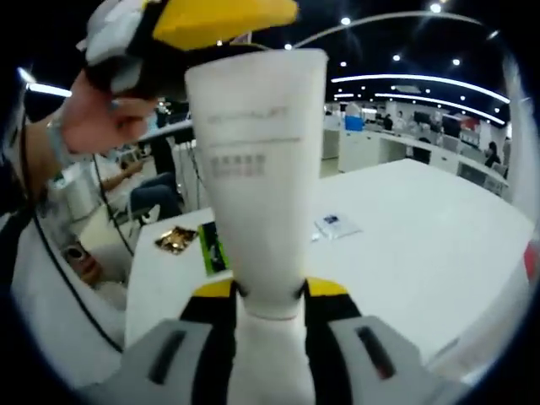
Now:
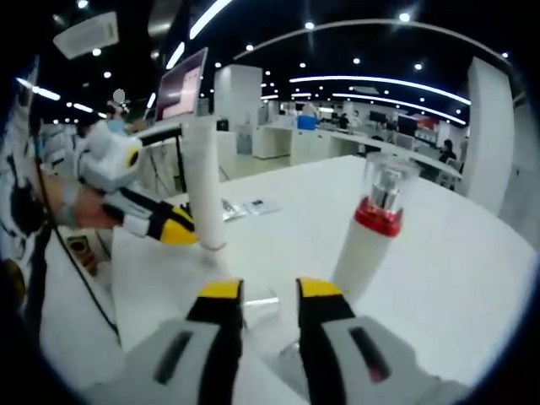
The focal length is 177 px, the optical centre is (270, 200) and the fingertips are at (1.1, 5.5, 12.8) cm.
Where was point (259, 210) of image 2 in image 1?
[337, 232]
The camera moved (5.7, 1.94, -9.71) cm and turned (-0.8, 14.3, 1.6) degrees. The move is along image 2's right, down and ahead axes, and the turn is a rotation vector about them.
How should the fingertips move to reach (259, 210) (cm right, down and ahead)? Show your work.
Same point in image 1: (337, 232)
Lens distortion: too large to triangulate
Depth by eye ≈ 36.0 cm
Right of the camera = (x − centre x) × depth ÷ focal length = (259 − 270) × 36.0 ÷ 177 = -2.2 cm
Down from the camera = (y − centre y) × depth ÷ focal length = (210 − 200) × 36.0 ÷ 177 = 2.0 cm
From the fingertips = (right, down, depth) − fingertips = (-2.2, 2.0, 36.0) − (1.1, 5.5, 12.8) = (-3.3, -3.5, 23.2) cm
Is that point where the fingertips would close? no
